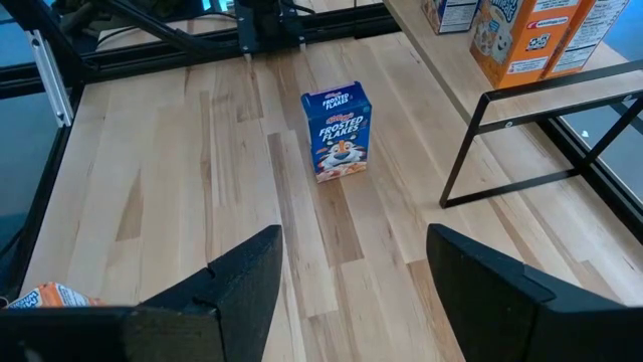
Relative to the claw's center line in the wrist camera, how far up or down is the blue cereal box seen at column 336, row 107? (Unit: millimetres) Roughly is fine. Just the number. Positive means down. -6
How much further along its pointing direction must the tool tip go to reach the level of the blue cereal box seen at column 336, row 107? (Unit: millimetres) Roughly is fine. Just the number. 270
